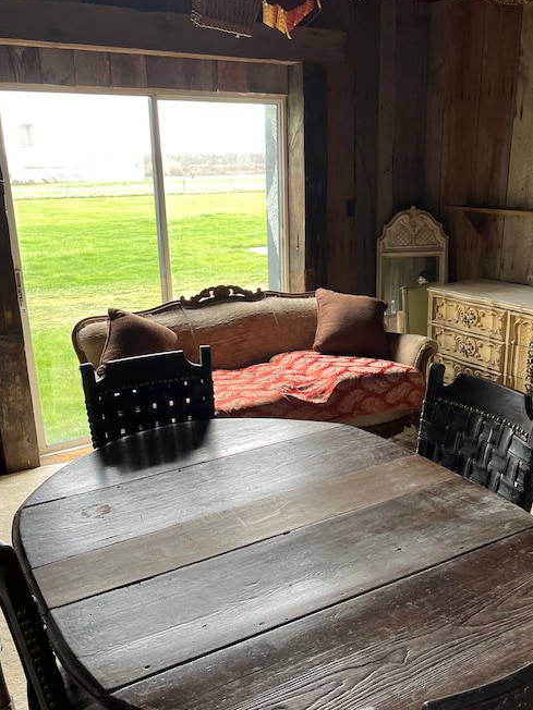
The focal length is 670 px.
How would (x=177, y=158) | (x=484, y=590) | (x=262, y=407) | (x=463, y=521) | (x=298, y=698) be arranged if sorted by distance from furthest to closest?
(x=177, y=158), (x=262, y=407), (x=463, y=521), (x=484, y=590), (x=298, y=698)

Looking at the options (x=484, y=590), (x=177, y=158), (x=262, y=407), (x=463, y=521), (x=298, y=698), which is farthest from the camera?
(x=177, y=158)

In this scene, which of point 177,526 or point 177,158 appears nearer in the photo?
point 177,526

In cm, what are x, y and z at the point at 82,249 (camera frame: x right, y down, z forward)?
(-109, -62, 405)

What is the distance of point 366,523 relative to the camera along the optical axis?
5.24ft

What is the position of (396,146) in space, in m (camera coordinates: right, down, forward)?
(0.92, -1.47, 4.84)

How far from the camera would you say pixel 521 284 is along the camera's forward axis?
4482 mm

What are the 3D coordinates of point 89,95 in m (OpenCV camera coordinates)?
(-1.00, -1.46, 3.90)

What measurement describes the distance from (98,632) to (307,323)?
3.05 metres

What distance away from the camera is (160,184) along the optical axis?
4.17 metres

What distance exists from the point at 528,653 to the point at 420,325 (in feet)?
12.2

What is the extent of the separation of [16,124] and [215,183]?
4.04ft

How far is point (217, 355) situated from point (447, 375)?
1.60 m

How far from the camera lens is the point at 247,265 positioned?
4.72m

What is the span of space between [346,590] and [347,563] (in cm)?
10

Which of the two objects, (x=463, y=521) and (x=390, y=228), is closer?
(x=463, y=521)

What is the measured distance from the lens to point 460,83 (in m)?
4.69

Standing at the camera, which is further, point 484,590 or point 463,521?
point 463,521

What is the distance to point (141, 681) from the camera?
1.10m

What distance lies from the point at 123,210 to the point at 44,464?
1.58 meters

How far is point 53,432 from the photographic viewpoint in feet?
13.4

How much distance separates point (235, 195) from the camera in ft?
14.9

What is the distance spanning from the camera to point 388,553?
146 cm
